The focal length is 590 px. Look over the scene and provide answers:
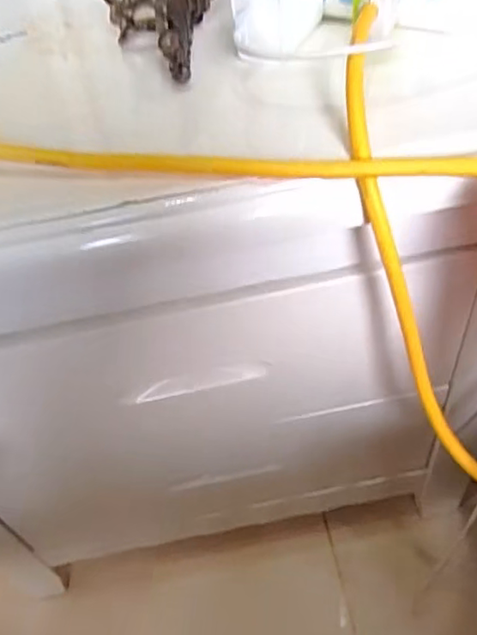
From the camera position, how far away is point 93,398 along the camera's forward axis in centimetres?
39.2

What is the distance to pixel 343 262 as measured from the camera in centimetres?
33.3

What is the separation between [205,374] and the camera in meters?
0.393

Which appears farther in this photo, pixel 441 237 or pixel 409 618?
pixel 409 618

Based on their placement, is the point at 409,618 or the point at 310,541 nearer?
the point at 409,618

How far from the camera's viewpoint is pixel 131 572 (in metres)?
0.656

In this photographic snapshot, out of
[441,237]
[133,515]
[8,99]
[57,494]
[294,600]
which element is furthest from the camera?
[294,600]

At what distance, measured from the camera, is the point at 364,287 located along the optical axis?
34.6cm

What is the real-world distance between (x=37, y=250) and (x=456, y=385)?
31.9cm

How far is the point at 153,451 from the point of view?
0.472 m

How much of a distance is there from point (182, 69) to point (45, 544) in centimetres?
44.0

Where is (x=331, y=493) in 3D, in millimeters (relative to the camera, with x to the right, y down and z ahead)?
(89, 167, 572)

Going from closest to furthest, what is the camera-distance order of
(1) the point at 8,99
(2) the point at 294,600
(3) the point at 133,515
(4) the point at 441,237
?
1. (4) the point at 441,237
2. (1) the point at 8,99
3. (3) the point at 133,515
4. (2) the point at 294,600

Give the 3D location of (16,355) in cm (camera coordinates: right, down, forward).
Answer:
(-13.2, 2.2, 35.6)

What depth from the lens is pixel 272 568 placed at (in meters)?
0.645

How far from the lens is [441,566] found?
0.609 m

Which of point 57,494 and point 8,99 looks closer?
point 8,99

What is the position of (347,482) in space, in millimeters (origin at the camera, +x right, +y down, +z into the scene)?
(102, 154, 561)

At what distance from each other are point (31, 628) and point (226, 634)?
0.198 meters

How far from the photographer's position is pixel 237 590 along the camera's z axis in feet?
2.090

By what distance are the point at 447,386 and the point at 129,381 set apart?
0.786ft

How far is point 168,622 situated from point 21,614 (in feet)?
0.497

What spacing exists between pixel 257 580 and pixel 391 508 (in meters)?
0.163
